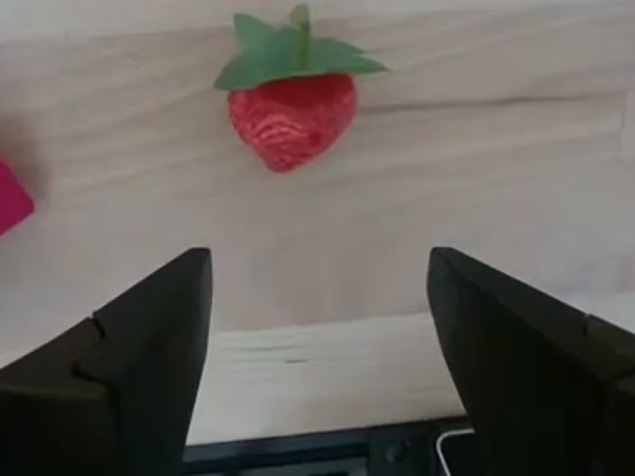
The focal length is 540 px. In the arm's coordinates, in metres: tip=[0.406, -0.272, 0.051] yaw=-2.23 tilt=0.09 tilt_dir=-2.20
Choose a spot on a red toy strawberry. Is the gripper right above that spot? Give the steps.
Red toy strawberry: at (284, 78)
Going straight down, the gripper lands at: (295, 186)
Offset right in the picture ≈ -0.006 m
Offset up in the picture ≈ 0.036 m
Picture right, in the arm's axes = (cos(yaw), sin(yaw)) = (cos(-2.23), sin(-2.23)) = (-0.612, -0.790)
Picture up, in the arm's axes = (-sin(yaw), cos(yaw)) = (0.790, -0.612)
Move = offset right × picture right + offset up × picture up = -0.006 × (-0.612, -0.790) + 0.036 × (0.790, -0.612) = (0.032, -0.017) m
Target = tip + move = (0.406, -0.272) + (0.032, -0.017) = (0.438, -0.289) m
Distance to move = √(0.032² + (-0.017)²) = 0.036 m
Lined up (within 0.02 m)? 0.036 ≥ 0.02, so no
